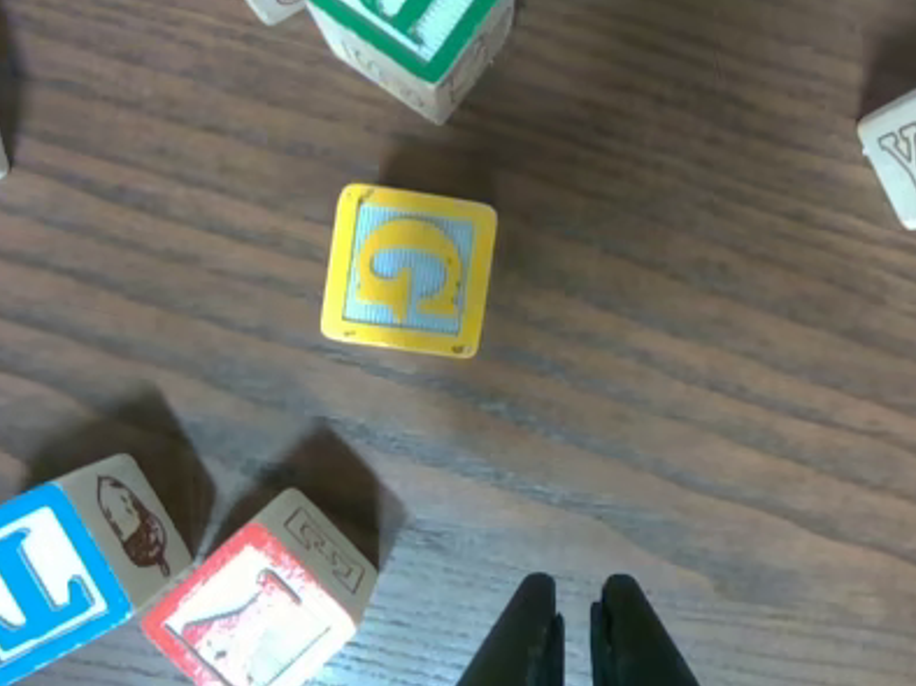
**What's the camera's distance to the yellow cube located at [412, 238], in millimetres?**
About 144 millimetres.

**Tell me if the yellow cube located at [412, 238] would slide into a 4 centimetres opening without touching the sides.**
Yes.

